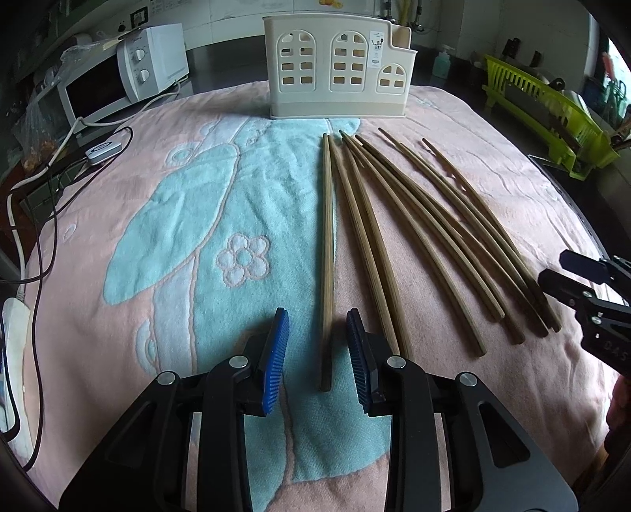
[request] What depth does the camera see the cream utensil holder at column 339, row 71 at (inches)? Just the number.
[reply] 9.1
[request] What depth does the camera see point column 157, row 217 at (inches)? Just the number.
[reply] 6.7
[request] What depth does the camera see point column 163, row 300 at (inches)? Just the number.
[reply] 5.2
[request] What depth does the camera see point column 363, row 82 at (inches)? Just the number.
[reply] 9.7
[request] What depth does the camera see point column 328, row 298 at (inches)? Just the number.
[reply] 5.2
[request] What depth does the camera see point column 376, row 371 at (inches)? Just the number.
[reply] 2.8
